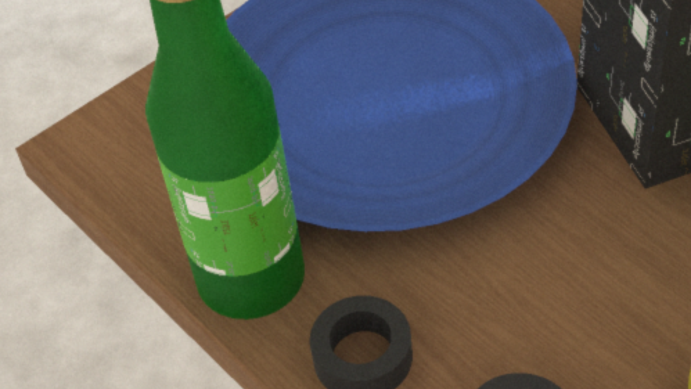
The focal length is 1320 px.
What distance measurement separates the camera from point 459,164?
76.2 centimetres

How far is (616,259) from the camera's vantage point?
0.72 m

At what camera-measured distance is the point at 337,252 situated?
73.7 centimetres

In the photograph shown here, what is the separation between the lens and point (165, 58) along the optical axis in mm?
590

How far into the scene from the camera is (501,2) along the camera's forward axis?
831 millimetres

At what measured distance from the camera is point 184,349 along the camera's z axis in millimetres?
1501

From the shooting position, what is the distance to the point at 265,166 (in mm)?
634

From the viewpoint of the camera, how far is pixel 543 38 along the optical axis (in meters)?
0.81

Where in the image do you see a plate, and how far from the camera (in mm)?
(407, 87), 807 mm
